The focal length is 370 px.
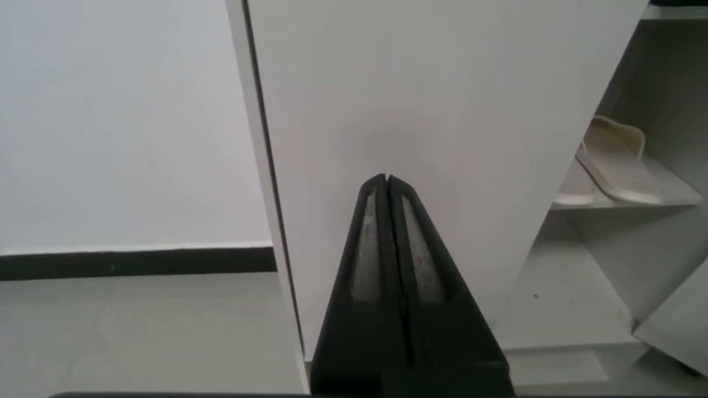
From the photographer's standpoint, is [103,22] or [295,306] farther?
[103,22]

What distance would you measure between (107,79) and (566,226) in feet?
2.655

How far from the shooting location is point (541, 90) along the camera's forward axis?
27.2 centimetres

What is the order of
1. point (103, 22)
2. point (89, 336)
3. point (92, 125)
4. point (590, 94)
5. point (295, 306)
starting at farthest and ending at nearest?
point (89, 336)
point (92, 125)
point (103, 22)
point (295, 306)
point (590, 94)

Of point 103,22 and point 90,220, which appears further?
point 90,220

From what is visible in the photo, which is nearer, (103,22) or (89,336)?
(103,22)

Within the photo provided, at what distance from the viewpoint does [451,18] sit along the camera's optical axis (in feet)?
0.774

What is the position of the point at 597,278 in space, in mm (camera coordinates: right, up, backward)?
(413, -134, -632)

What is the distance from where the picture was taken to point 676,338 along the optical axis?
0.509 meters

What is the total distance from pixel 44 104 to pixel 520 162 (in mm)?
657

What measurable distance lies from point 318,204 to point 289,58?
0.125 metres

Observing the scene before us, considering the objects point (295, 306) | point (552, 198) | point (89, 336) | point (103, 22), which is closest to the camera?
point (552, 198)

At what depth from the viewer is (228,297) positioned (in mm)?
759

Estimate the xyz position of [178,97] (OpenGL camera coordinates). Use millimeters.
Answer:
(-261, 151, -561)

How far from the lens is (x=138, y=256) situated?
2.492 feet

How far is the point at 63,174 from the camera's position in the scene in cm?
64.1

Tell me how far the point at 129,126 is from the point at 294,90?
456 millimetres

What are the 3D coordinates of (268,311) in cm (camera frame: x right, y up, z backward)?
(-16.9, -22.1, -73.9)

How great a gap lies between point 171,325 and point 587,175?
2.426 ft

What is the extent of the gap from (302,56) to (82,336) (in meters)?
0.752

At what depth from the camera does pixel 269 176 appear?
0.297 meters

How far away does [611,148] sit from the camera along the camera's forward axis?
506 millimetres

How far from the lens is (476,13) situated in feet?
0.769
